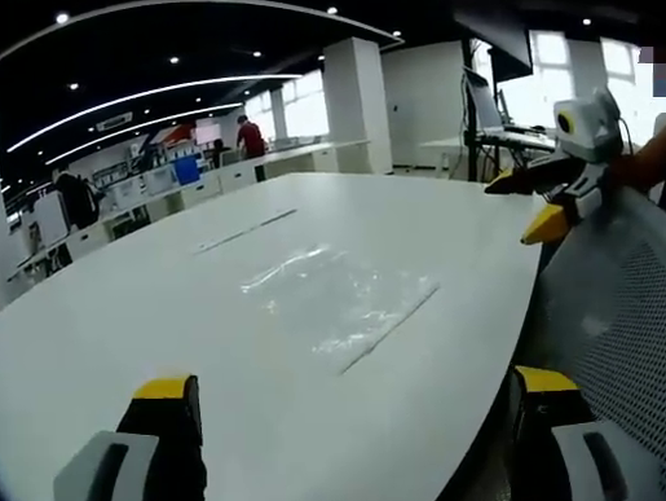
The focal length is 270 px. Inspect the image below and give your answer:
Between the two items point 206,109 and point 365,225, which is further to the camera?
point 206,109

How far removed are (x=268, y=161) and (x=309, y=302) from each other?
8.744 ft

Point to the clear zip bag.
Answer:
(339,300)

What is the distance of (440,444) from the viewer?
14.8 centimetres

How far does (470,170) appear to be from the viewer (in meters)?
0.972

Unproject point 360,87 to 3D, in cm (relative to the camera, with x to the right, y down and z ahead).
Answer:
(40.1, -265.8, 389.1)

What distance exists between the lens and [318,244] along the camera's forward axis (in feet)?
1.674

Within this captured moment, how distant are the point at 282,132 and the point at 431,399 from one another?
6265mm

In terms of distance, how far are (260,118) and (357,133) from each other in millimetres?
2831

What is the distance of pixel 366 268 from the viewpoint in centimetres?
39.7

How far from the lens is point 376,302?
321 mm

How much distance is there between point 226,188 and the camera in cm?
236.6

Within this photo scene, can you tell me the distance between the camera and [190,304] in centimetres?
37.6

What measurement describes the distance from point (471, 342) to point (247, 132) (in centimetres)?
466.4

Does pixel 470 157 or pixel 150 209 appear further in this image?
pixel 150 209

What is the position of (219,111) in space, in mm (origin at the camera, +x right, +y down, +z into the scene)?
(-2688, -3174, 5377)

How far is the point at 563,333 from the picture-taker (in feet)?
0.599

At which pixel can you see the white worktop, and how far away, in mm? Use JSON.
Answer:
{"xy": [126, 313], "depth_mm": 371}

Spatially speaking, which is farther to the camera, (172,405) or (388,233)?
(388,233)
